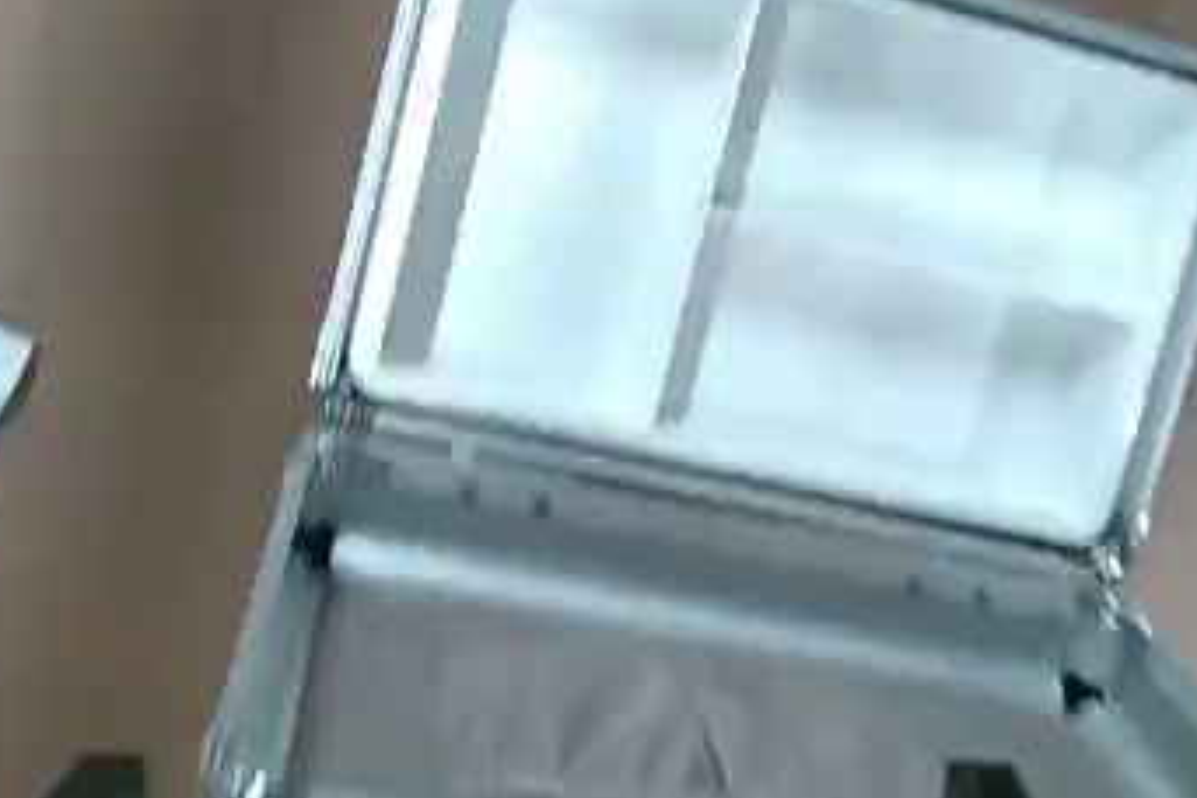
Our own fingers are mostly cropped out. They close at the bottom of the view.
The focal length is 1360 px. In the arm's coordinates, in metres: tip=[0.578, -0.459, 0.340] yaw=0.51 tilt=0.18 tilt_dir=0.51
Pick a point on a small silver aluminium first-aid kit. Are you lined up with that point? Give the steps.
Small silver aluminium first-aid kit: at (771, 302)
Where the gripper would land: (459, 419)
Gap right in the picture ≈ 0.096 m
Gap up in the picture ≈ 0.029 m
Picture right, in the arm's axes = (cos(yaw), sin(yaw)) = (cos(0.51), sin(0.51)) = (0.873, 0.488)
Picture up, in the arm's axes = (-sin(yaw), cos(yaw)) = (-0.488, 0.873)
Move = gap right × picture right + gap up × picture up = 0.096 × (0.873, 0.488) + 0.029 × (-0.488, 0.873) = (0.070, 0.072) m
Target = tip + move = (0.578, -0.459) + (0.070, 0.072) = (0.648, -0.387) m
Distance to move = √(0.070² + 0.072²) = 0.100 m
Lined up (within 0.02 m)? 0.100 ≥ 0.02, so no
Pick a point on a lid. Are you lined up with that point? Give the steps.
Lid: at (740, 197)
Where the gripper would land: (459, 419)
Gap right in the picture ≈ 0.086 m
Gap up in the picture ≈ 0.061 m
Picture right, in the arm's axes = (cos(yaw), sin(yaw)) = (cos(0.51), sin(0.51)) = (0.873, 0.488)
Picture up, in the arm's axes = (-sin(yaw), cos(yaw)) = (-0.488, 0.873)
Move = gap right × picture right + gap up × picture up = 0.086 × (0.873, 0.488) + 0.061 × (-0.488, 0.873) = (0.045, 0.095) m
Target = tip + move = (0.578, -0.459) + (0.045, 0.095) = (0.623, -0.364) m
Distance to move = √(0.045² + 0.095²) = 0.105 m
Lined up (within 0.02 m)? 0.105 ≥ 0.02, so no
